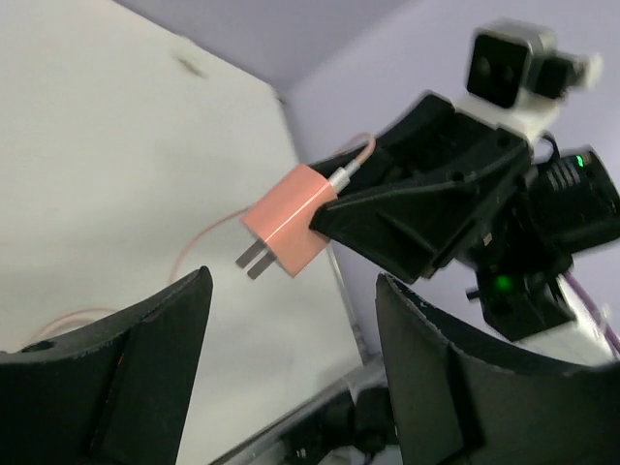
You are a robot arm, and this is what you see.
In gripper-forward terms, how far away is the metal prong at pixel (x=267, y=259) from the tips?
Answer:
3.1 centimeters.
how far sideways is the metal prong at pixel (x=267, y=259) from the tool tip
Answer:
Left 1.5 centimeters.
